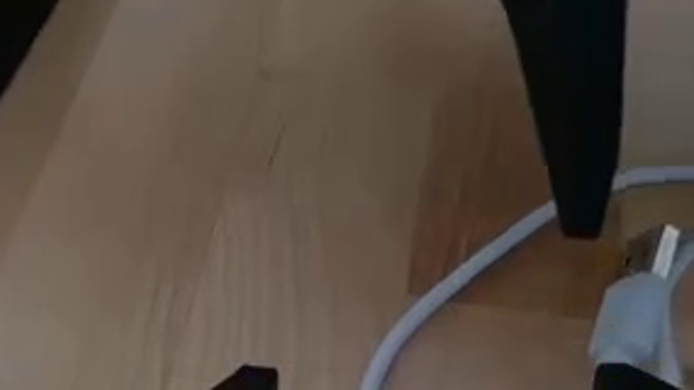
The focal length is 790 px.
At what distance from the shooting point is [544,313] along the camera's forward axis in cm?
16.1

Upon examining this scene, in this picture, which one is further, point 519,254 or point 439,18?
point 439,18

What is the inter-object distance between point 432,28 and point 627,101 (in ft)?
0.173

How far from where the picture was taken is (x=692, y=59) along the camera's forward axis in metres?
0.201

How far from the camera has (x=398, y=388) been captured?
0.152m

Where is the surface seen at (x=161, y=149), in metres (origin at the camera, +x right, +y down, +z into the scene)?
(-0.043, -0.010, 0.187)

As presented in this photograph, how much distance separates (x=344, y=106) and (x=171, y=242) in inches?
2.12

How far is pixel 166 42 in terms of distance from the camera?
0.680 feet

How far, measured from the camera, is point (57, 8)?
0.706ft

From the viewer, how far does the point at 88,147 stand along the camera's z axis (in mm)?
188

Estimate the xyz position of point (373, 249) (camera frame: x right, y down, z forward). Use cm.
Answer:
(0.6, 1.2, 17.1)

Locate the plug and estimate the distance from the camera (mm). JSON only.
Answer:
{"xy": [644, 259], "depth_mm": 158}

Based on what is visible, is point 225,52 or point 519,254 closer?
point 519,254

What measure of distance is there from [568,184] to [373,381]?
5.4 cm

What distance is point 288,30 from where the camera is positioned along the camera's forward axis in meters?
0.209

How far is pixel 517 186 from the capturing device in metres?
0.179

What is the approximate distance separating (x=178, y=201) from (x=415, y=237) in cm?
5.4

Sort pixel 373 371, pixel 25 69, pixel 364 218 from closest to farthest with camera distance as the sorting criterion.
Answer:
1. pixel 373 371
2. pixel 364 218
3. pixel 25 69
